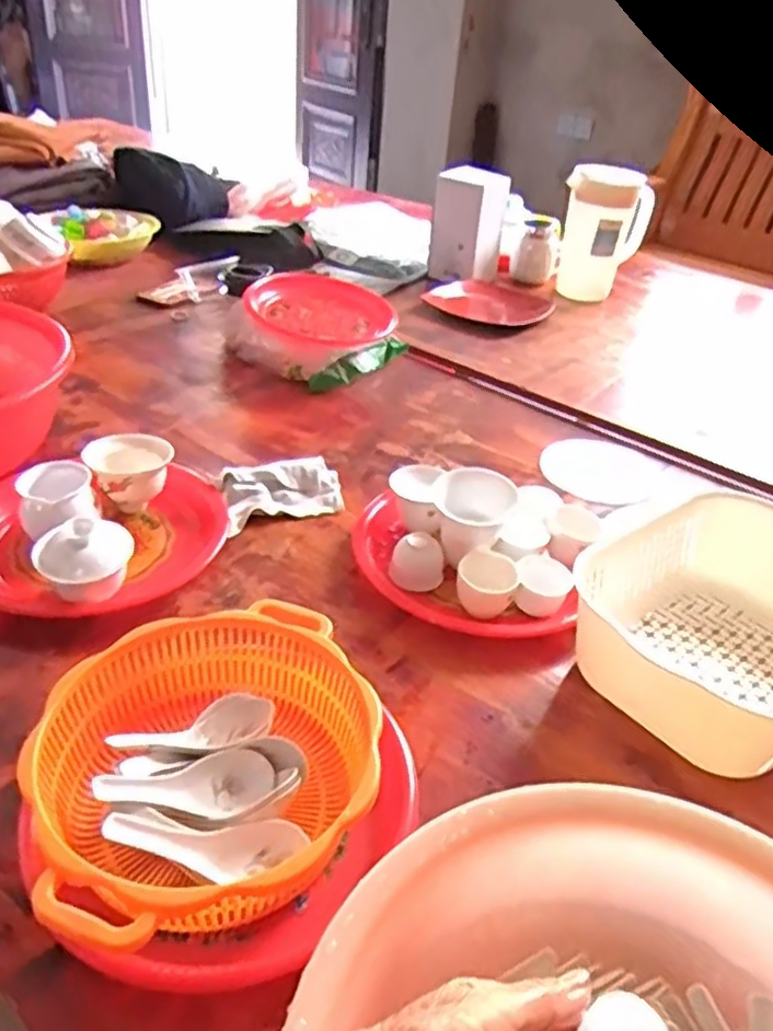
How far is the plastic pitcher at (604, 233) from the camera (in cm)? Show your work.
Endpoints: (611, 165), (596, 302)
Real size ≈ 27.0 cm
Size in the image = √((611 - 596)² + (302 - 165)²) = 138 px
Focal length ≈ 740 px
Distance from the camera = focal length · real size / size in the image = 740 · 27.0 / 138 = 144.8 cm
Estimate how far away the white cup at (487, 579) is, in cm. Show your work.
Endpoints: (487, 548), (487, 620)
Real size ≈ 6.9 cm
Size in the image = 620 - 548 = 72 px
Distance from the camera = focal length · real size / size in the image = 740 · 6.9 / 72 = 70.9 cm
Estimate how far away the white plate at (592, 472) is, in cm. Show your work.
Endpoints: (539, 458), (658, 483)
Real size ≈ 15.7 cm
Size in the image = √((658 - 539)² + (483 - 458)²) = 122 px
Distance from the camera = focal length · real size / size in the image = 740 · 15.7 / 122 = 95.2 cm
